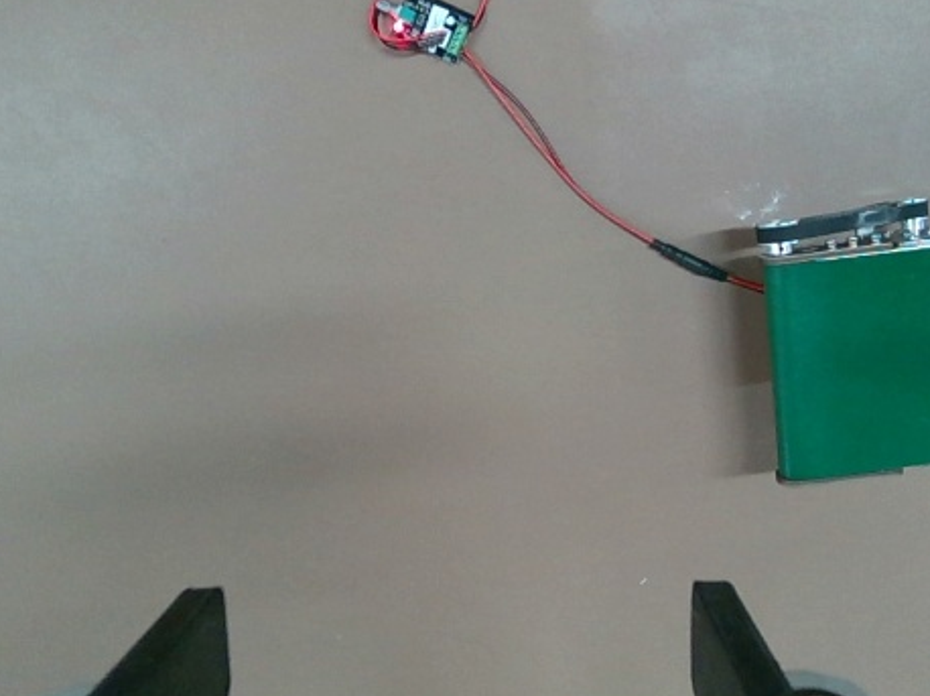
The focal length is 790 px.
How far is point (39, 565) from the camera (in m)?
0.629
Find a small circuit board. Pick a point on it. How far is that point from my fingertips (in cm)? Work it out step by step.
Where the fingertips would meet: at (464, 602), depth ≈ 16.4 cm
Small circuit board: at (437, 23), depth ≈ 53.7 cm
Ahead = object depth - fingertip depth = 53.7 - 16.4 = 37.3 cm
Right of the fingertips ≈ -4.2 cm
Down from the fingertips ≈ -25.5 cm
Straight-line distance = √(ahead² + right² + down²) = √(37.3² + (-4.2)² + (-25.5)²) = 45.4 cm
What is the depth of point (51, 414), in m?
0.605
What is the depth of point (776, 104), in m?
0.553
